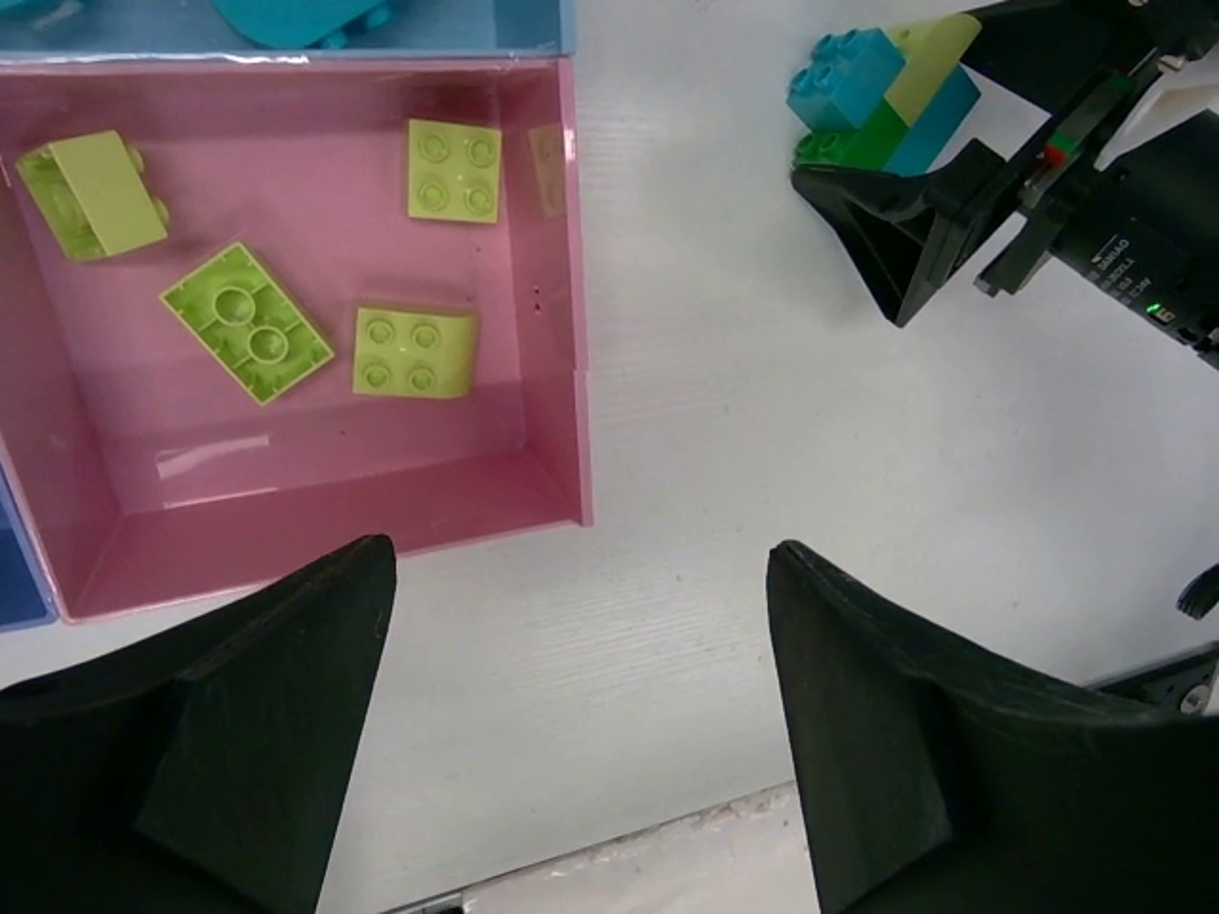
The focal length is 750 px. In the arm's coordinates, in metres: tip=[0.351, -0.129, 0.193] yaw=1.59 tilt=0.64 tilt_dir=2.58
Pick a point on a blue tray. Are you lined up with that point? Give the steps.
Blue tray: at (40, 29)
Spot straight below the gripper: (439, 385)
Gap right in the picture ~ -0.106 m
Gap up in the picture ~ 0.113 m
Picture right, in the arm's axes = (cos(yaw), sin(yaw)) = (cos(1.59), sin(1.59)) = (-0.019, 1.000)
Picture up, in the arm's axes = (-sin(yaw), cos(yaw)) = (-1.000, -0.019)
Move = gap right * picture right + gap up * picture up = -0.106 * (-0.019, 1.000) + 0.113 * (-1.000, -0.019) = (-0.111, -0.108) m
Goal = tip + move = (0.351, -0.129) + (-0.111, -0.108) = (0.240, -0.237) m
Distance to move = sqrt((-0.111)**2 + (-0.108)**2) = 0.155 m
Lined up (within 0.02 m)? 0.155 >= 0.02, so no
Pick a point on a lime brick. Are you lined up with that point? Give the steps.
Lime brick: at (231, 303)
Spot straight below the gripper: (439, 385)
Gap right in the picture ~ -0.066 m
Gap up in the picture ~ 0.034 m
Picture right, in the arm's axes = (cos(yaw), sin(yaw)) = (cos(1.59), sin(1.59)) = (-0.019, 1.000)
Picture up, in the arm's axes = (-sin(yaw), cos(yaw)) = (-1.000, -0.019)
Move = gap right * picture right + gap up * picture up = -0.066 * (-0.019, 1.000) + 0.034 * (-1.000, -0.019) = (-0.033, -0.067) m
Goal = tip + move = (0.351, -0.129) + (-0.033, -0.067) = (0.318, -0.196) m
Distance to move = sqrt((-0.033)**2 + (-0.067)**2) = 0.075 m
Lined up (within 0.02 m)? 0.075 >= 0.02, so no
